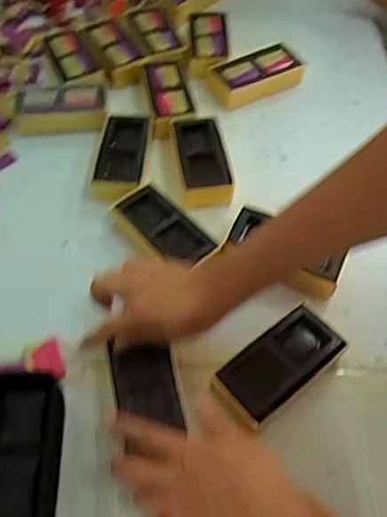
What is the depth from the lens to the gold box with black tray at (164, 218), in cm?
54.8
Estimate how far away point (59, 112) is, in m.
0.634
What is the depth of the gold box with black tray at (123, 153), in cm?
61.2
